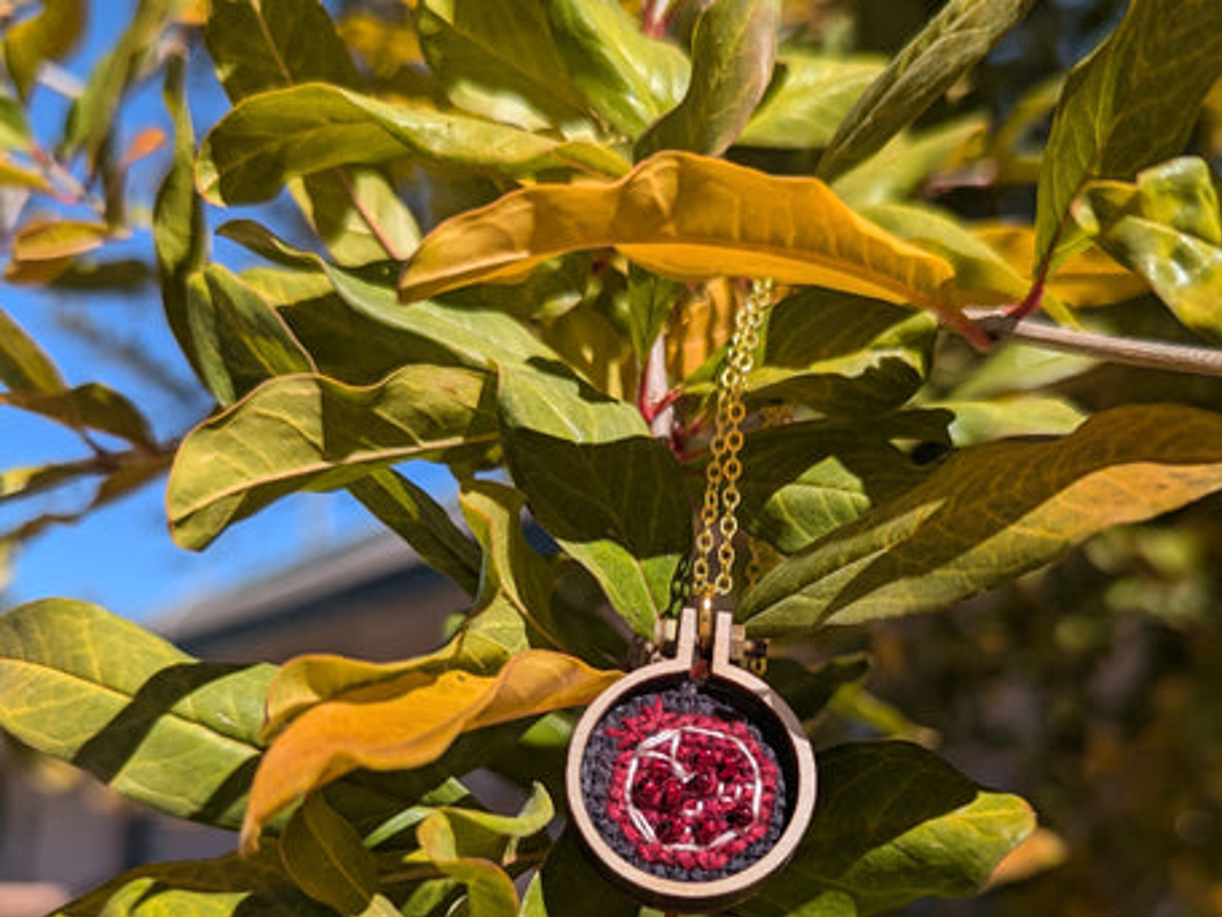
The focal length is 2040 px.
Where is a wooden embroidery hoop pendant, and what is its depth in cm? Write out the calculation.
Pixel: (751, 703)
Edge pixels: (679, 910), (714, 601)
Apparent size = sqrt((714 - 679)**2 + (910 - 601)**2) = 311 px
True size ~ 3.6 cm
Distance = focal length * true size / apparent size = 2040 * 3.6 / 311 = 23.6 cm
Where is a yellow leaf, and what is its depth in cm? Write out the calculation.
Pixel: (687, 234)
Edge pixels: (435, 229), (949, 266)
Apparent size = sqrt((949 - 435)**2 + (266 - 229)**2) = 515 px
True size ~ 5.4 cm
Distance = focal length * true size / apparent size = 2040 * 5.4 / 515 = 21.4 cm
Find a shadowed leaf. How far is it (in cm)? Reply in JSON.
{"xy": [1000, 516], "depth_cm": 21.9}
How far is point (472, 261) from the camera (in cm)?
21.0
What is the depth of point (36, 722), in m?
0.234
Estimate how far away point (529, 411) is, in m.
0.231
